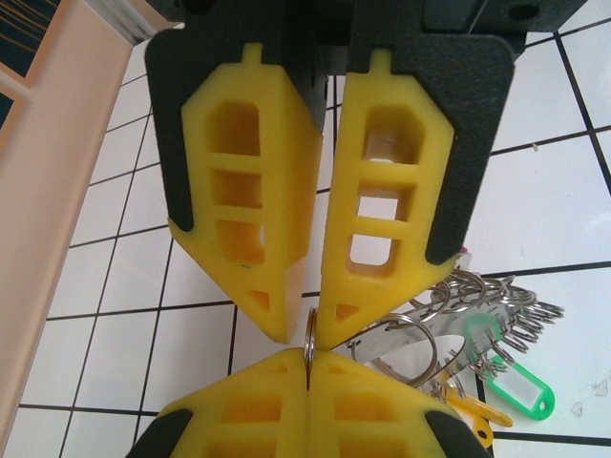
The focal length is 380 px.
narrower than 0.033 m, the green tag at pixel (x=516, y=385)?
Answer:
Yes.
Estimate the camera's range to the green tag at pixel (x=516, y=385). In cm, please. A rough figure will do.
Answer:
23
